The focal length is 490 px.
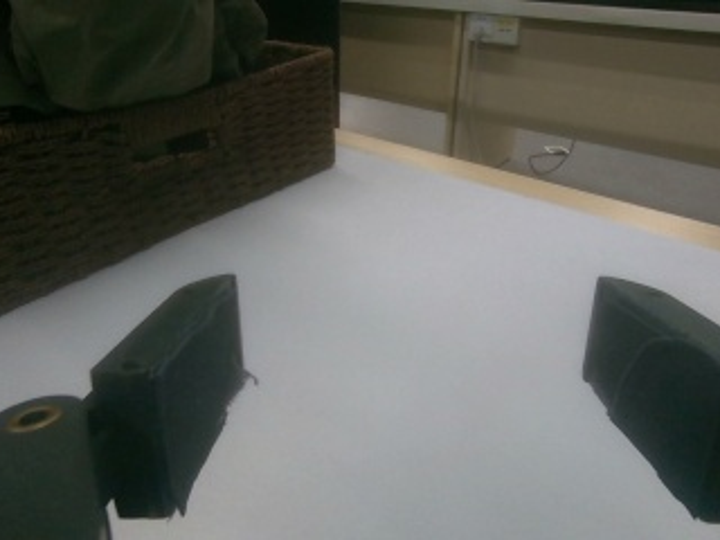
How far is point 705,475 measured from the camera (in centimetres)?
6.7

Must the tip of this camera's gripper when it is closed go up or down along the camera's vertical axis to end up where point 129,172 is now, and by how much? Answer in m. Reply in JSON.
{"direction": "up", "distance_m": 0.081}

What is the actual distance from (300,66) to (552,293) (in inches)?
12.36

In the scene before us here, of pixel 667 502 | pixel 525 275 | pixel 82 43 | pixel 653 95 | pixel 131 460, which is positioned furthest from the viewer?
pixel 653 95

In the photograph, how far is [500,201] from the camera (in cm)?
48.5

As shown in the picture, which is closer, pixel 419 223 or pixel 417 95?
pixel 419 223

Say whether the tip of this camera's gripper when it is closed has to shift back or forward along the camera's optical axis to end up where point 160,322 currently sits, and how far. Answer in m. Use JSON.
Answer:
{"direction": "back", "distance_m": 0.036}

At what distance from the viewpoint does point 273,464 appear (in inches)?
9.50

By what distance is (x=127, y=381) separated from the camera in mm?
63

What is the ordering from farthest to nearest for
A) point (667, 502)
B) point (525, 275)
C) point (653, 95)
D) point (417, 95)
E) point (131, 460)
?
point (417, 95) → point (653, 95) → point (525, 275) → point (667, 502) → point (131, 460)

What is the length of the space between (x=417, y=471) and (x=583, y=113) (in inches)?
65.19

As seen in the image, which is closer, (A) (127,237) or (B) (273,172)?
(A) (127,237)

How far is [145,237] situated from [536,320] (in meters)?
0.314

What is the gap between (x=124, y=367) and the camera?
6.5cm

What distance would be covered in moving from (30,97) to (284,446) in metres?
0.280

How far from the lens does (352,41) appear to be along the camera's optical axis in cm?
192.3

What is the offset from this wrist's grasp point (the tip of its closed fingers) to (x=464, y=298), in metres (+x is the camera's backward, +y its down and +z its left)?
(-0.242, 0.014, -0.065)

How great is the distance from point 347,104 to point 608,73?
3.344 ft

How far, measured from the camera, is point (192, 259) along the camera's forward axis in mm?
402

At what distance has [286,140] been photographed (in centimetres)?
49.2

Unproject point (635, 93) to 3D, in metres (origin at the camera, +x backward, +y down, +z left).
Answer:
(-1.482, -0.545, -0.850)

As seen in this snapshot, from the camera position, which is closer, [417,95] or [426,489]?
[426,489]

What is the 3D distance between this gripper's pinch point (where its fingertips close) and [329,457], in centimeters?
16.0

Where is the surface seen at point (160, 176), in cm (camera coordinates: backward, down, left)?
(-39.8, -7.6, 16.1)

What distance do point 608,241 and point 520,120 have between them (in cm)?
145.1

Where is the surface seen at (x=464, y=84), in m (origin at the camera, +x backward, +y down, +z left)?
(-1.769, -0.676, -0.382)

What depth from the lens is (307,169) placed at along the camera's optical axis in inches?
20.87
